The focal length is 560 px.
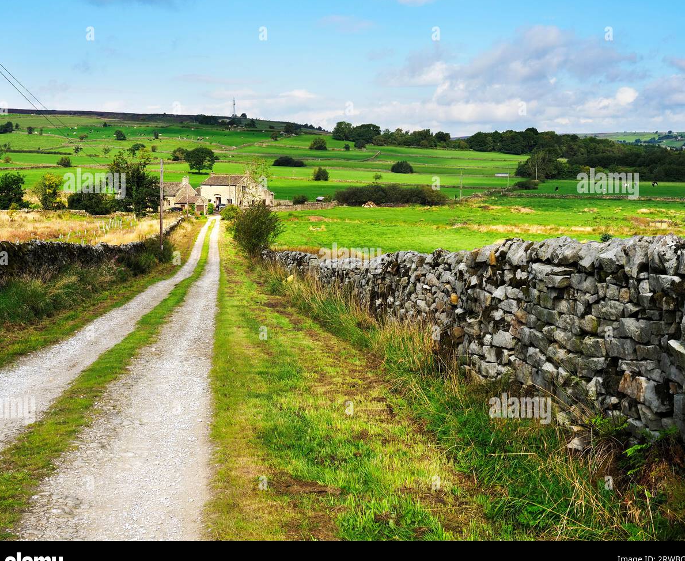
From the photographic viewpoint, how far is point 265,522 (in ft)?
15.8

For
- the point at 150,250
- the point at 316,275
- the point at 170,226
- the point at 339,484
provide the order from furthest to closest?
1. the point at 170,226
2. the point at 150,250
3. the point at 316,275
4. the point at 339,484

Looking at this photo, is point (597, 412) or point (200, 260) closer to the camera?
point (597, 412)

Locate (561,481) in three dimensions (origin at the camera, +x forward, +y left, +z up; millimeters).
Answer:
(5040, -2009, -1838)

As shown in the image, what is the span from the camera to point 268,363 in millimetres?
11139

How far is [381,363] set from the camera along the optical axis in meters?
10.8

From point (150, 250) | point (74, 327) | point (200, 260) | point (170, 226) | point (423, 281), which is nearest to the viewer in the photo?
point (423, 281)

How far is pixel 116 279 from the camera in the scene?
24.8 meters

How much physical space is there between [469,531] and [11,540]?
3.70 meters

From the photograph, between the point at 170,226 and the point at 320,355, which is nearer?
the point at 320,355

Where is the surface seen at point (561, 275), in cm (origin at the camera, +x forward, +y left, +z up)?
(641, -255, 6)

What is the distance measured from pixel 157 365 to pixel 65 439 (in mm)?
4220

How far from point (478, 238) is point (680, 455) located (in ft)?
149

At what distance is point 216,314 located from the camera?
17939mm

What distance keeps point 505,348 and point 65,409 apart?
248 inches

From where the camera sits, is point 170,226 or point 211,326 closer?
point 211,326

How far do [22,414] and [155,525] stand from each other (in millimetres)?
4152

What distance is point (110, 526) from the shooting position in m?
4.71

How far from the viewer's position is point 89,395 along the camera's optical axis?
863cm

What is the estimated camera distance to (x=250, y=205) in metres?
39.8

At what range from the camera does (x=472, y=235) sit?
174ft

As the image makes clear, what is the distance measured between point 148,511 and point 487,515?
10.1 ft

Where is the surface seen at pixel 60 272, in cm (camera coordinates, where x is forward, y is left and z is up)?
(1988, 1000, 29)
